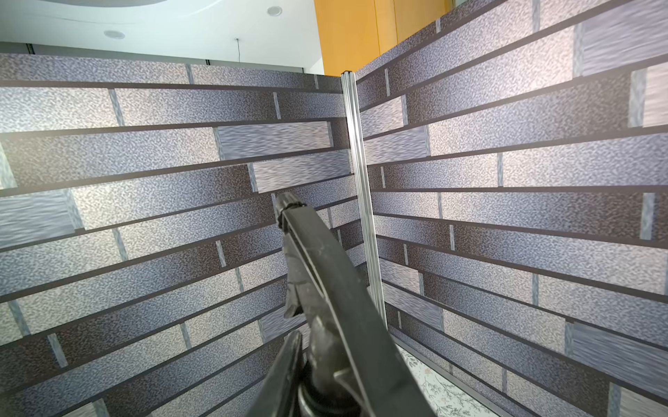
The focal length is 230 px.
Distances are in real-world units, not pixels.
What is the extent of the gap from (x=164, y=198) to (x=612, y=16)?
0.887 metres

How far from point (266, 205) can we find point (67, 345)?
0.484m

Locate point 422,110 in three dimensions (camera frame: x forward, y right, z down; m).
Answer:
(0.636, 0.233, -0.253)

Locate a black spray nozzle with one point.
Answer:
(318, 270)

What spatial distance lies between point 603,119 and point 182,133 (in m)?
0.832

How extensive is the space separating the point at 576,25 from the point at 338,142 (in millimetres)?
588

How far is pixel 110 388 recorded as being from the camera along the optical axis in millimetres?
518

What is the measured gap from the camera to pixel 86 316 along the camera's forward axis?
488 millimetres

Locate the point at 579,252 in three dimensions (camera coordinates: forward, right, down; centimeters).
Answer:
(44.9, 46.5, 7.6)

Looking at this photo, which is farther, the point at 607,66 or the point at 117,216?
the point at 117,216

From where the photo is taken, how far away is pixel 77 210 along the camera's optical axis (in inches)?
18.48

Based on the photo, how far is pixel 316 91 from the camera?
755 mm

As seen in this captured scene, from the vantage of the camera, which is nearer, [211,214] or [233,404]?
[211,214]

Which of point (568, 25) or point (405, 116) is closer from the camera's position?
point (568, 25)

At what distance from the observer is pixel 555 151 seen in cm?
44.4

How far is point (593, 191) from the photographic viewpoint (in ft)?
1.368

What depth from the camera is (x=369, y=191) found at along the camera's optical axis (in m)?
0.874

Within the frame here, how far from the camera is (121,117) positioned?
49.3cm
